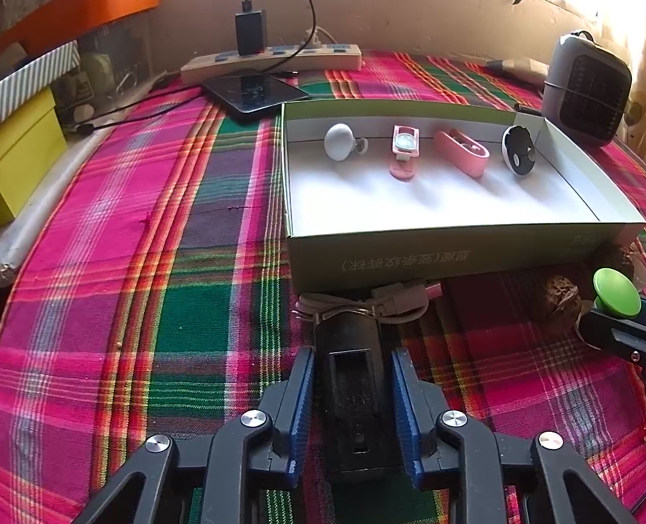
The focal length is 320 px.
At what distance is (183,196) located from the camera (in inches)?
7.98

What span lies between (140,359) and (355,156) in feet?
0.62

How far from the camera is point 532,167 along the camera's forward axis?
21.6cm

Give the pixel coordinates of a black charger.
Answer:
[252,32]

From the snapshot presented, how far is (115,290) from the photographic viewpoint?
15.3cm

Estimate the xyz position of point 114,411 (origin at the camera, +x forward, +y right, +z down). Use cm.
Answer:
(11.1, -9.6, 6.5)

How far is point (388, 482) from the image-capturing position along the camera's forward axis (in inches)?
3.75

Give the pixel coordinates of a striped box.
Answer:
(24, 86)

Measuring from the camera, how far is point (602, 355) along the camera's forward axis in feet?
0.39

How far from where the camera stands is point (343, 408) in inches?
3.82

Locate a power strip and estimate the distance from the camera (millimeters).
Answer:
(268,58), 366 millimeters

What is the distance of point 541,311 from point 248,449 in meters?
0.14

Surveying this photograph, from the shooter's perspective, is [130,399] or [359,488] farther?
[130,399]

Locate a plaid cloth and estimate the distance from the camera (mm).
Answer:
[107,255], 171 mm

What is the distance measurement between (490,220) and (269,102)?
0.22 meters

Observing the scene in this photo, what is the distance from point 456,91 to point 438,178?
0.23 meters

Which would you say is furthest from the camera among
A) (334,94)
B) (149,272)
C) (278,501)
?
(334,94)

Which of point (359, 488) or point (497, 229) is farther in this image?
point (497, 229)

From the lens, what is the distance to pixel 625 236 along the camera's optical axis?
0.463ft

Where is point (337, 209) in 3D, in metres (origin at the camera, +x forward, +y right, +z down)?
(0.185, 0.008, -0.030)

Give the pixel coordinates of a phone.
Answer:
(254,92)

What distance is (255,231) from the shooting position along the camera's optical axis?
0.583ft
